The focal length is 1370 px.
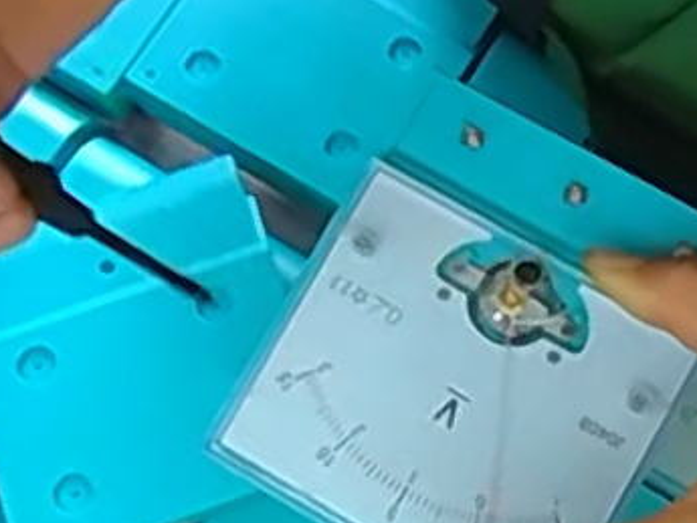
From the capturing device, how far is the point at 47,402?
0.437m

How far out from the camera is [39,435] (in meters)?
0.435

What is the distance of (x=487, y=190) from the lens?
0.348 metres

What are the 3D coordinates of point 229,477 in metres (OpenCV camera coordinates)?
(-0.037, 0.067, 0.429)

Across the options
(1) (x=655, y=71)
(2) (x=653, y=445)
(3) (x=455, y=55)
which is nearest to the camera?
(2) (x=653, y=445)

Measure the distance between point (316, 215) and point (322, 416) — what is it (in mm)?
201

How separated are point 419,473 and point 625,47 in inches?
6.30

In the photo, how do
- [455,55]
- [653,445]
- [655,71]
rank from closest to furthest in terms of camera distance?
[653,445] < [655,71] < [455,55]

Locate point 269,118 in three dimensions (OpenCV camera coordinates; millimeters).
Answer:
(-28, -51, 489)

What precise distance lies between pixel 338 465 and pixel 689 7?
171 mm

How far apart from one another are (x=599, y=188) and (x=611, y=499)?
79mm

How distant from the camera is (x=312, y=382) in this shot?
344mm

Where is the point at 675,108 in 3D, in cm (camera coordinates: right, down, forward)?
(10.6, -5.0, 43.5)

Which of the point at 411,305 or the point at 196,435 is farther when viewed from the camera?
the point at 196,435

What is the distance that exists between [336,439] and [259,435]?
0.062 ft

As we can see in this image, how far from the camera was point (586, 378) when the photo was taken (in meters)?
0.336

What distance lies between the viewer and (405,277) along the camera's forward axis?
0.345 m

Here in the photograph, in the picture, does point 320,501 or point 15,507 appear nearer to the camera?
point 320,501

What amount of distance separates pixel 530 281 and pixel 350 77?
0.582 feet

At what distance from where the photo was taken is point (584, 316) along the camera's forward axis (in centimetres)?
33.7

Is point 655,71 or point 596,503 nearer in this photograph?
point 596,503

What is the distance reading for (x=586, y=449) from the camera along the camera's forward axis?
1.093ft

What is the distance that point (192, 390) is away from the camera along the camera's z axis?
1.431ft
